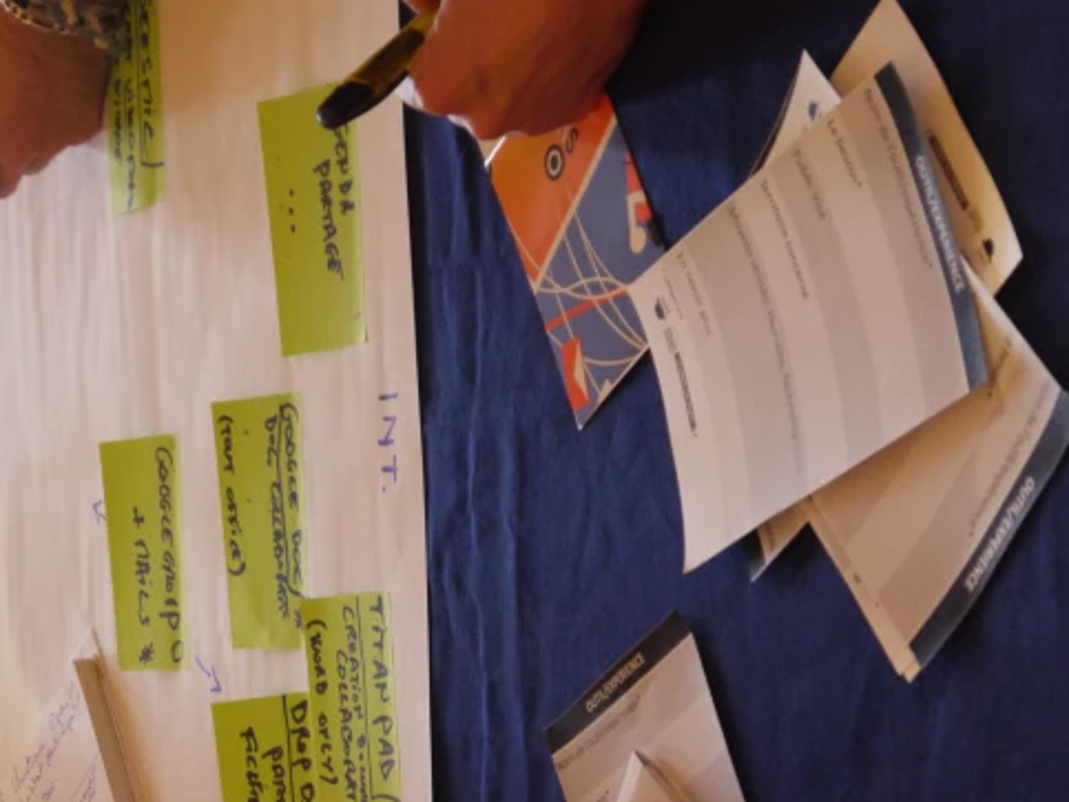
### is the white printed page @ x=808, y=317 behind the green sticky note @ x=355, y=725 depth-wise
No

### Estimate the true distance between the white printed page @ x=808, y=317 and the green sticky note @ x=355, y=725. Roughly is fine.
Approximately 31 centimeters.

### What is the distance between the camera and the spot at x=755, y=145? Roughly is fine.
I'd say 63 centimeters.

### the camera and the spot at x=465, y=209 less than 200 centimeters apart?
Yes

